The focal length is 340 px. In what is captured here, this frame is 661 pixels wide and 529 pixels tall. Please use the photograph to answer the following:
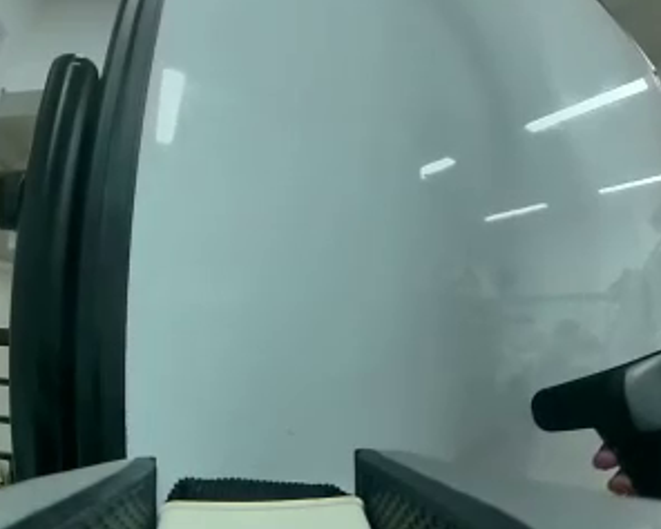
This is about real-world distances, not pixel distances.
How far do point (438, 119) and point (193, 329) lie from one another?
17.6 cm

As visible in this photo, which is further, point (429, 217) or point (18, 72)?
point (18, 72)

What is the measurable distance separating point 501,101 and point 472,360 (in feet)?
0.596

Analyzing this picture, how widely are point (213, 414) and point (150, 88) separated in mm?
135

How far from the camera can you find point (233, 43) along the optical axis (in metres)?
0.140

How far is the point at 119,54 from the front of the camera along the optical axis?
11.2 centimetres

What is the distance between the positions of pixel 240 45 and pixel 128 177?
0.279ft

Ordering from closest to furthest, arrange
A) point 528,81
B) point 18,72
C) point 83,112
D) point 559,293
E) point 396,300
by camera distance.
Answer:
point 83,112, point 396,300, point 559,293, point 528,81, point 18,72

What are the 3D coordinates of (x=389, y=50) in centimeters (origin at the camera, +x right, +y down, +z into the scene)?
(3.9, -12.5, 18.7)

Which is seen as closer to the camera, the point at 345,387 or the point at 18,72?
the point at 345,387

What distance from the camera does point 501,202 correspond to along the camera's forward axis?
21.0cm

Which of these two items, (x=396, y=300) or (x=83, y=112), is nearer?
(x=83, y=112)

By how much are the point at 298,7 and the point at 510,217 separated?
173 millimetres

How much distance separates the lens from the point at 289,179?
14.2 cm

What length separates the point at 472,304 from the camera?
0.184 m

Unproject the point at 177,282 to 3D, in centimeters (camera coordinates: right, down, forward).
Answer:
(-5.5, 0.6, 11.4)

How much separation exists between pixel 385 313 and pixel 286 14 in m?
0.160

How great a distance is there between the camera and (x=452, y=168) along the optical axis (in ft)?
0.629

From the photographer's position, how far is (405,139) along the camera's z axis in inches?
7.01

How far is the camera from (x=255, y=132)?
0.453 feet

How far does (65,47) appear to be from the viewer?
117.0cm

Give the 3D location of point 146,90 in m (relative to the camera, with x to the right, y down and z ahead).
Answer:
(-0.071, -0.074, 0.117)

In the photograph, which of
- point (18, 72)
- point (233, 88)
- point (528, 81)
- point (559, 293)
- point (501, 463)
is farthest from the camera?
point (18, 72)
